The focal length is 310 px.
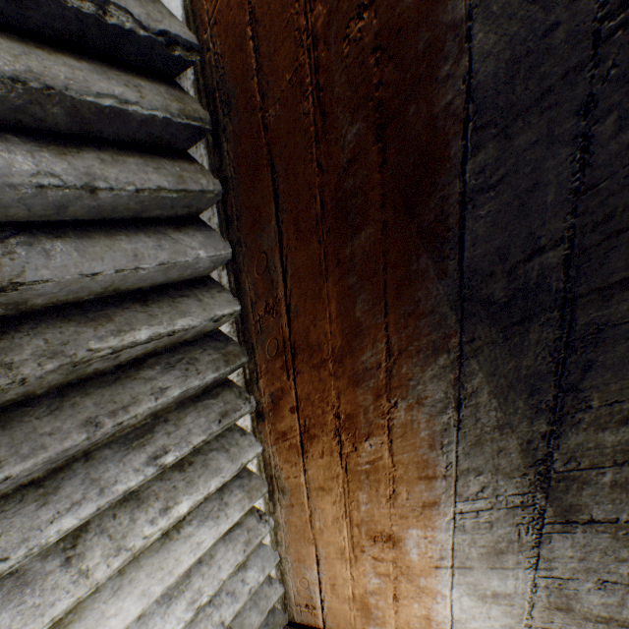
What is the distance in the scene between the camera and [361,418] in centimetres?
145

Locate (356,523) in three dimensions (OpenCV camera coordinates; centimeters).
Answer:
(22, 110, 166)

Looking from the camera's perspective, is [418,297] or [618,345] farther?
[418,297]

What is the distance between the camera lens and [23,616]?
1.13m

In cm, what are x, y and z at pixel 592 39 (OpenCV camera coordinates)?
(64, -64, 73)

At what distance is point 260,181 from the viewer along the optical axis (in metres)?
1.43

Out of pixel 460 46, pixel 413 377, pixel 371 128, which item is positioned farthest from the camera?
pixel 413 377

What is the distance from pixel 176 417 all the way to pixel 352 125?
1.53 m

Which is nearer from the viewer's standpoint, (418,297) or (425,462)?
(418,297)

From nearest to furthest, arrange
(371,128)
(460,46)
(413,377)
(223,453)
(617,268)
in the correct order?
(617,268)
(460,46)
(371,128)
(413,377)
(223,453)

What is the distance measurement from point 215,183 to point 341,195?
0.73 m

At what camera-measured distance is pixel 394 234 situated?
113cm

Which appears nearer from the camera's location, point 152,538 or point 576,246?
point 576,246

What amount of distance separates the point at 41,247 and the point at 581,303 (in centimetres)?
171

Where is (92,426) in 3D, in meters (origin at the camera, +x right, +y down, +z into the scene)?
(-0.87, 0.44, 1.23)

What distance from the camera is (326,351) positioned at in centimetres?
146

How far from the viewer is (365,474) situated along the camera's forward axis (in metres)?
1.52

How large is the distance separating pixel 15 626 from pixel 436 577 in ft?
5.39

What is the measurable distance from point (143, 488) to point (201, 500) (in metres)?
0.31

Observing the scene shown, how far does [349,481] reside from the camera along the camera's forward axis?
1.60 metres

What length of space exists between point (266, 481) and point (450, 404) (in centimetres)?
144

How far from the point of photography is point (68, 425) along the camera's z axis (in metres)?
1.18

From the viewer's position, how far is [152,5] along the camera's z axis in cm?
133
